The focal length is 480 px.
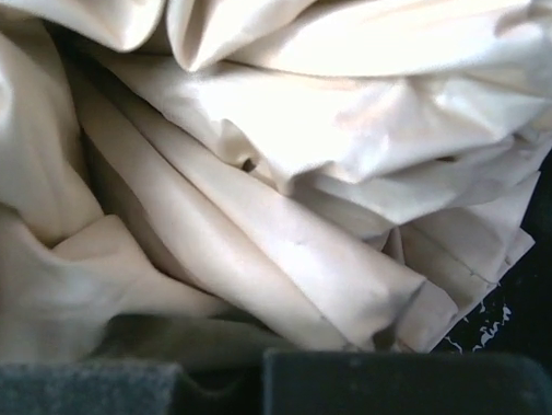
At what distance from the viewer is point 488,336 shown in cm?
10.6

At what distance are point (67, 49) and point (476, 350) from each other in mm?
107

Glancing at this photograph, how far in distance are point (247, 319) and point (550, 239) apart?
0.206 feet

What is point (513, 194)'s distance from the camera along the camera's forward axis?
86mm

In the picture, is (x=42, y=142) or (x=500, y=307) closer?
(x=42, y=142)

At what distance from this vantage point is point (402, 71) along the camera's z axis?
0.203ft

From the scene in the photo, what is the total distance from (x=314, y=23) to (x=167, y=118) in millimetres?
31

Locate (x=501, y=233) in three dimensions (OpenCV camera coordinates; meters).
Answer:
(0.043, 0.005, 0.088)

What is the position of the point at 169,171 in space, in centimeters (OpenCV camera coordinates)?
(-1.8, -0.6, 8.1)

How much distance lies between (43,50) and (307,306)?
0.058m

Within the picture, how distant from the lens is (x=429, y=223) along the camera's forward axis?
0.290 ft

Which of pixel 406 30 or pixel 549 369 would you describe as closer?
pixel 406 30

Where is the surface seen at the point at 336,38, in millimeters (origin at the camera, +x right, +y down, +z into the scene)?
(8, -23, 66)

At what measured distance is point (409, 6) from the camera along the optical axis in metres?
0.063

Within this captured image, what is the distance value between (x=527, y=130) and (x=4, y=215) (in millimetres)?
78

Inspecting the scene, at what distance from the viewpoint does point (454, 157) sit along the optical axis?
68mm

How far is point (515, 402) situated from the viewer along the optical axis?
0.030m

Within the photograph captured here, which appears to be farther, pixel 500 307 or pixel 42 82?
pixel 500 307

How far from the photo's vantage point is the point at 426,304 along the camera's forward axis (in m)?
0.079

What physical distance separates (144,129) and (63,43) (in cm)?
2.0

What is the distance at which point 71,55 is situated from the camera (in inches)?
3.49
